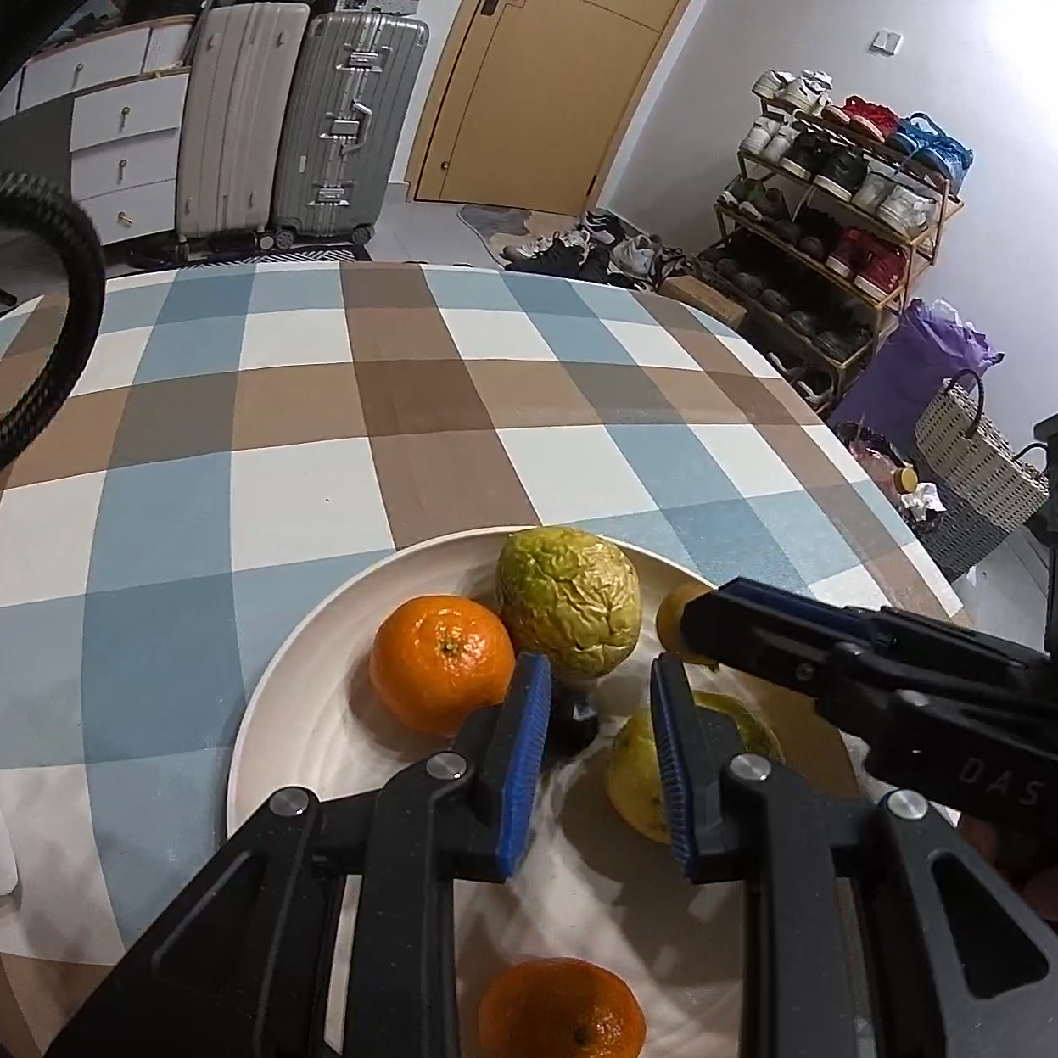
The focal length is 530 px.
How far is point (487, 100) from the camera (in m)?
1.724
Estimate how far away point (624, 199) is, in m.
2.421
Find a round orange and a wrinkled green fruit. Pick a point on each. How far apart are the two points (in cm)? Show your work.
Round orange: pixel (444, 660), depth ≈ 15.0 cm
Wrinkled green fruit: pixel (566, 584), depth ≈ 17.4 cm
Offset in the image plane ≈ 4.2 cm
Depth offset = 17.4 - 15.0 = 2.4 cm
Total distance = √(offset in the image plane² + depth offset²) = √(4.2² + 2.4²) = 4.8 cm
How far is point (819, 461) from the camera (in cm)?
42.9
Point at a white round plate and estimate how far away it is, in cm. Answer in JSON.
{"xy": [599, 893], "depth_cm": 15.0}
